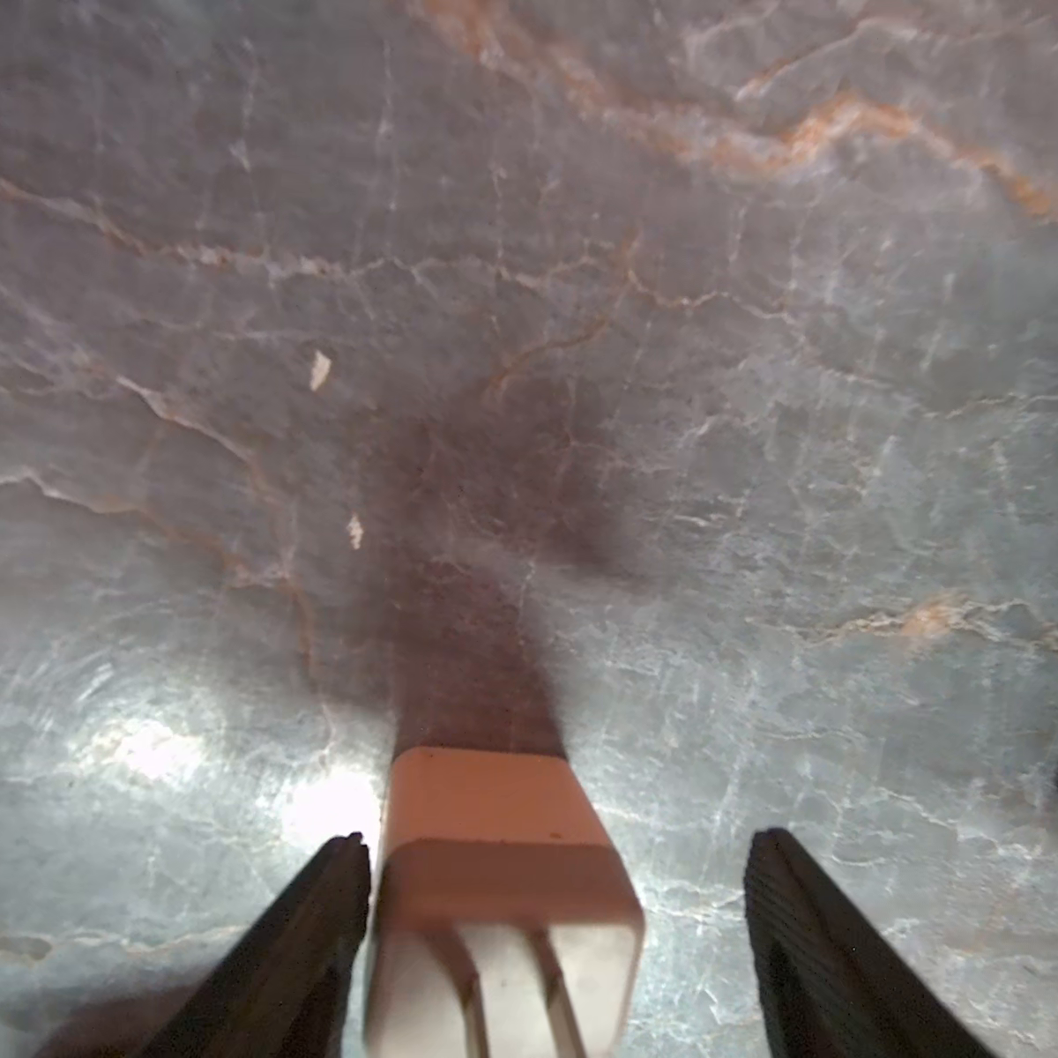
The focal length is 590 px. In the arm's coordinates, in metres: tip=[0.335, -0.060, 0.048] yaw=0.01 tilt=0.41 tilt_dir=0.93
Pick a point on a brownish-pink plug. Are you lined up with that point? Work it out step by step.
Brownish-pink plug: at (504, 880)
Spot straight below the gripper: (558, 858)
Error right in the picture ~ -0.010 m
Error up in the picture ~ 0.001 m
Picture right, in the arm's axes = (cos(yaw), sin(yaw)) = (cos(0.01), sin(0.01)) = (1.000, 0.010)
Picture up, in the arm's axes = (-sin(yaw), cos(yaw)) = (-0.010, 1.000)
Move = error right * picture right + error up * picture up = -0.010 * (1.000, 0.010) + 0.001 * (-0.010, 1.000) = (-0.010, 0.001) m
Target = tip + move = (0.335, -0.060) + (-0.010, 0.001) = (0.325, -0.059) m
Length of the move = sqrt((-0.010)**2 + 0.001**2) = 0.010 m
Lined up (within 0.02 m)? 0.010 < 0.02, so yes
